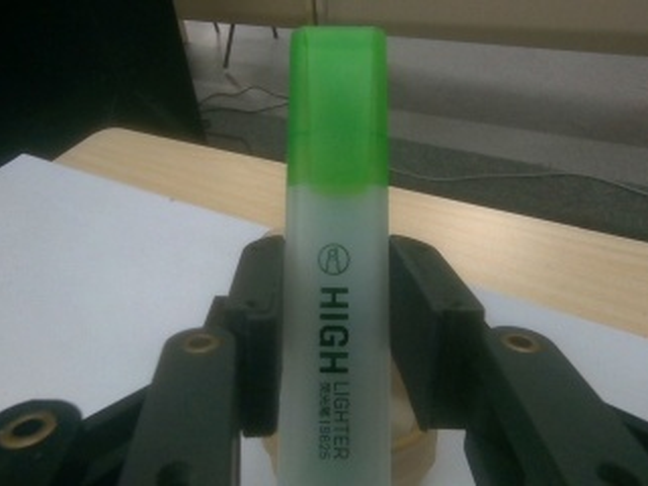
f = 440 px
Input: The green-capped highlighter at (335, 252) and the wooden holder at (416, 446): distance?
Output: Approx. 84 mm
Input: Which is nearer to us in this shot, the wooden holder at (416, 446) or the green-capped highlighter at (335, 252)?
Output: The green-capped highlighter
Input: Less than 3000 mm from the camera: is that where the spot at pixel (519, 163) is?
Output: Yes
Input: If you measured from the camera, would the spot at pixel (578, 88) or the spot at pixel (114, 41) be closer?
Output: The spot at pixel (114, 41)
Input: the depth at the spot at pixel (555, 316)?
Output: Approx. 249 mm
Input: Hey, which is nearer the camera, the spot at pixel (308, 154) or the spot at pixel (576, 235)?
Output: The spot at pixel (308, 154)
